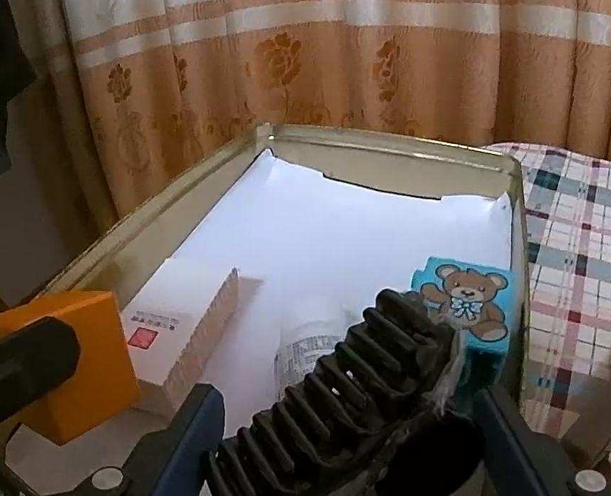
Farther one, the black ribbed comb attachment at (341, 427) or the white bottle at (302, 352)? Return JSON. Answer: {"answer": "white bottle"}
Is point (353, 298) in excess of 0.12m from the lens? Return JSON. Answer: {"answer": true}
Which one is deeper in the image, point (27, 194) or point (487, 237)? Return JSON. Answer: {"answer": "point (27, 194)"}
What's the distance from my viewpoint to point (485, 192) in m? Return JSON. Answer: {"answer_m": 0.284}
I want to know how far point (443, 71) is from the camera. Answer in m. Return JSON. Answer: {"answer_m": 0.488}
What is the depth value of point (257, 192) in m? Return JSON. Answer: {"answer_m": 0.313}
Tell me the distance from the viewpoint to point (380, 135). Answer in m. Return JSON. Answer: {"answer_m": 0.306}
